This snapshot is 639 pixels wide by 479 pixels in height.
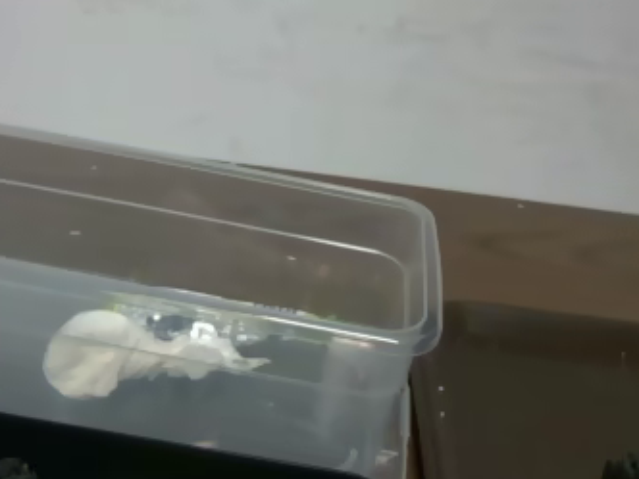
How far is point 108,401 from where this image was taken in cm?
27.1

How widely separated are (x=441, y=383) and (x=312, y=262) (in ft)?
0.342

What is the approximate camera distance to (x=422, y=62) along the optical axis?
22.09 inches

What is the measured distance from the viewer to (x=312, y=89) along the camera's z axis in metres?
0.572

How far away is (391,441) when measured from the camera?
0.313 m

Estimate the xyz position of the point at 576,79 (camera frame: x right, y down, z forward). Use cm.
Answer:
(23.2, -14.4, 56.9)

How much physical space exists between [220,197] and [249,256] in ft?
0.136

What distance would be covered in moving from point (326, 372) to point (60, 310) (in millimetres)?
108

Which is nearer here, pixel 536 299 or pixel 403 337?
pixel 403 337

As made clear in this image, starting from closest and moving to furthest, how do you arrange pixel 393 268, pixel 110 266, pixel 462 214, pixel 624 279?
pixel 393 268, pixel 110 266, pixel 624 279, pixel 462 214

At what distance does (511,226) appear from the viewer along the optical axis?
1.877 feet

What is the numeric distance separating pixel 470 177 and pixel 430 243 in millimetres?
335

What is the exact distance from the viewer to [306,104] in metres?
0.579

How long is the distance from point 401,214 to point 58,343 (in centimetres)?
17.8

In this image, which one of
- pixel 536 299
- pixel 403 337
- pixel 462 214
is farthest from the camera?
pixel 462 214

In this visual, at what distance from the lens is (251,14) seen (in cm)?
54.1

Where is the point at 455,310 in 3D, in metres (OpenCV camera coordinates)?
(0.092, 0.048, 0.420)

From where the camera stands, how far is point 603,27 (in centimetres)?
54.7

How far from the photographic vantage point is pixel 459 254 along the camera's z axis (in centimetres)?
51.1

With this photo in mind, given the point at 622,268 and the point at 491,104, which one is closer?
the point at 622,268

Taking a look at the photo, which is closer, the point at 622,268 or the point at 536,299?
the point at 536,299

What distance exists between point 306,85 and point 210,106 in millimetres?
90

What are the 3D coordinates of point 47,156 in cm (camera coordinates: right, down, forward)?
(-15.3, -4.6, 35.2)
